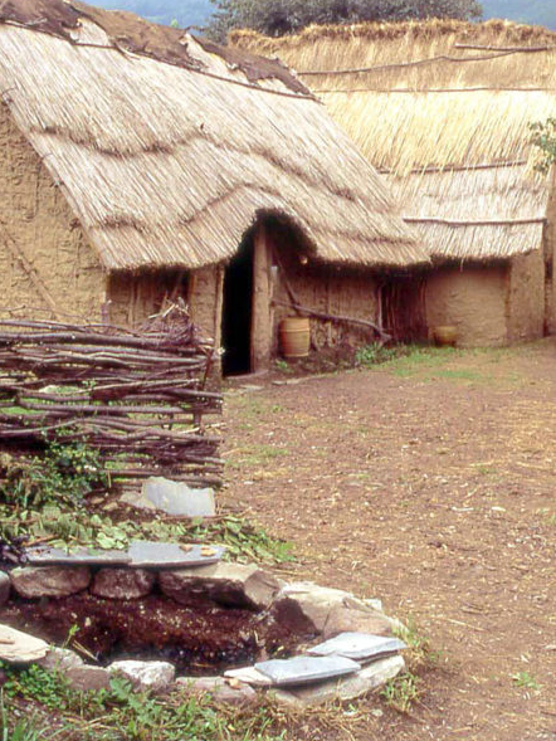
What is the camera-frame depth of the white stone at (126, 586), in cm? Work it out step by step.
Opposite edges: (91, 585), (153, 584)
Actual size across the view ≈ 29.0 cm
Size in the image = √((153 - 91)² + (585 - 584)²) = 62 px
Focal length ≈ 1070 px
Distance from the camera = focal length · actual size / size in the image = 1070 · 29.0 / 62 = 500.5 cm
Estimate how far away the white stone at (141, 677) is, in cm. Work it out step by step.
Opposite edges: (106, 671), (176, 674)
Actual size across the view ≈ 26.4 cm
Size in the image = √((176 - 106)² + (674 - 671)²) = 70 px
Distance from the camera = focal length · actual size / size in the image = 1070 · 26.4 / 70 = 403.5 cm
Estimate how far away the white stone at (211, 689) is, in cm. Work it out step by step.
Opposite edges: (176, 677), (258, 699)
Actual size across the view ≈ 31.9 cm
Size in the image = √((258 - 176)² + (699 - 677)²) = 85 px
Distance from the camera = focal length · actual size / size in the image = 1070 · 31.9 / 85 = 401.6 cm
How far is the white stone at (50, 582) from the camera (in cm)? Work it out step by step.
Opposite edges: (10, 583), (90, 581)
Actual size across the view ≈ 36.2 cm
Size in the image = √((90 - 10)² + (583 - 581)²) = 80 px
Distance from the camera = focal length · actual size / size in the image = 1070 · 36.2 / 80 = 484.2 cm
